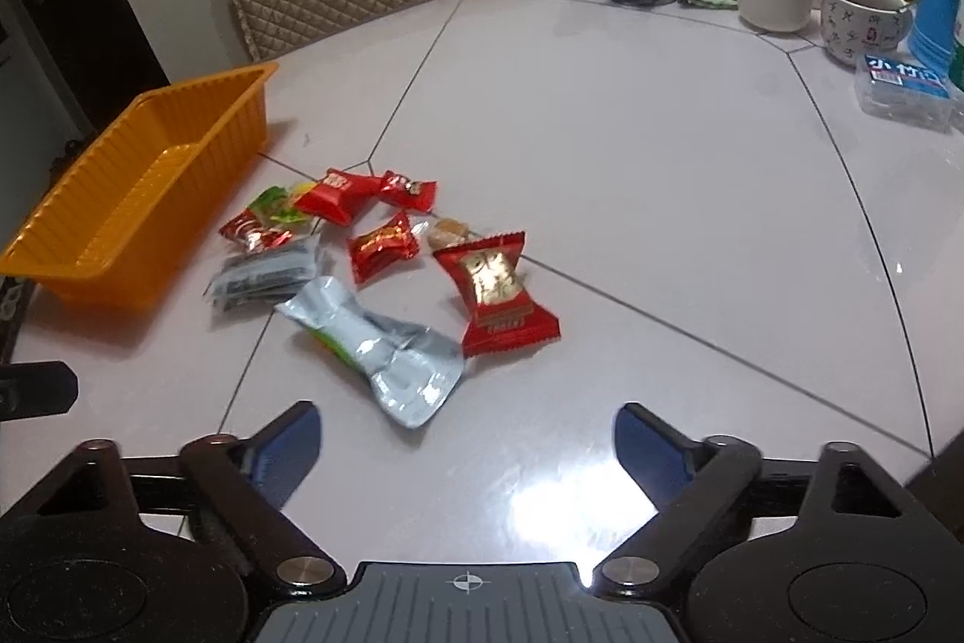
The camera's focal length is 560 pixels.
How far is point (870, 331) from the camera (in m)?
0.240
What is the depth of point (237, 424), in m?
0.294
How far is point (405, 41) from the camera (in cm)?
60.0
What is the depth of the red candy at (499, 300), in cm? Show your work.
Real span ~ 6.1 cm
Opposite edges: (481, 240), (514, 348)
Span in pixels = sqrt((514 - 481)**2 + (348 - 240)**2) = 113 px
Depth = focal length * real span / span in pixels = 560 * 6.1 / 113 = 30.2 cm
